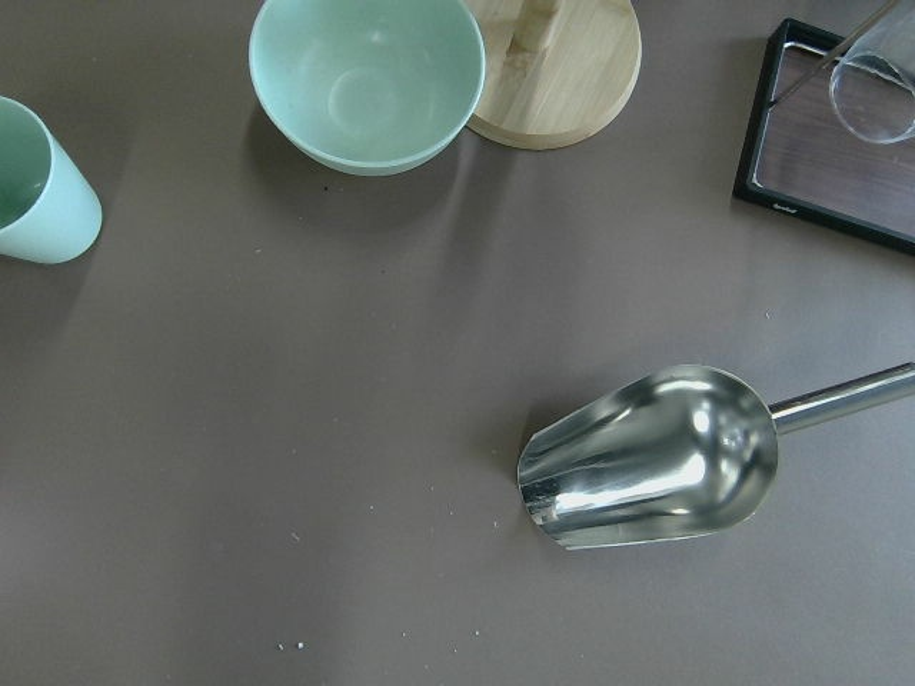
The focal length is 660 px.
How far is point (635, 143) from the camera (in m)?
0.449
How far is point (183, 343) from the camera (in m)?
0.400
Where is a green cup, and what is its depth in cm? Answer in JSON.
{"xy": [49, 206], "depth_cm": 33.1}
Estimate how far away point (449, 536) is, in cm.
39.8
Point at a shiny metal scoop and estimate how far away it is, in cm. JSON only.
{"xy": [668, 458], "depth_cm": 39.5}
